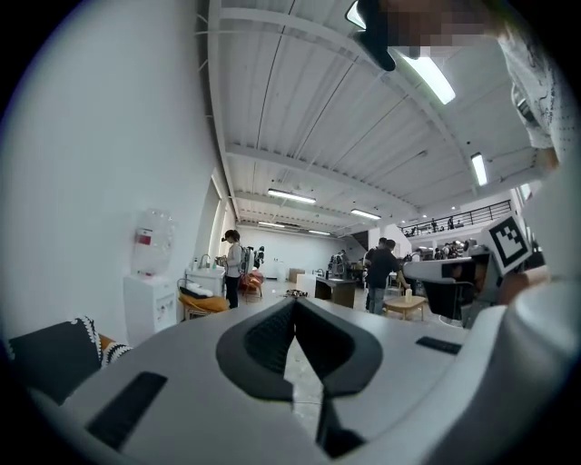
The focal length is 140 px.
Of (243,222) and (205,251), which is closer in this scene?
(205,251)

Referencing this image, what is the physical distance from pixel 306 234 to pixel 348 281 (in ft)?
9.962

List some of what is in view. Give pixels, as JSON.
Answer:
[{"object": "water dispenser", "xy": [150, 273]}]

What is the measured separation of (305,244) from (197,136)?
4574mm

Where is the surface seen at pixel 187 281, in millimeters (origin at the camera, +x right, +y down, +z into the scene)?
(-1300, 605, 1399)

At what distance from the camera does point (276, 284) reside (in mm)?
5014

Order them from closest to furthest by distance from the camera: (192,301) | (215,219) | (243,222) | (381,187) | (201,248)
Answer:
(192,301) → (201,248) → (381,187) → (215,219) → (243,222)

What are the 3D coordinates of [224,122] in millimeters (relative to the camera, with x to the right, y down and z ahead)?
(-979, -1597, 1535)

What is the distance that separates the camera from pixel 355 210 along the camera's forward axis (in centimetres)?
369.4

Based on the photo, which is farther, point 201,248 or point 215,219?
point 215,219

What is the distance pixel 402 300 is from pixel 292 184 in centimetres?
336.7

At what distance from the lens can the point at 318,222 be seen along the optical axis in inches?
201.29

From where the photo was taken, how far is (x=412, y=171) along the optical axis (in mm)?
2068

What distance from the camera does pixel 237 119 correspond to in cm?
152.7

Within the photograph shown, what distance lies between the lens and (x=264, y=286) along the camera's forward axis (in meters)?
4.629

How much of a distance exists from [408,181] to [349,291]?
2712mm

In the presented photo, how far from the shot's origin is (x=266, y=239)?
16.488 ft

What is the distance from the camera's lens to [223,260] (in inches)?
79.38
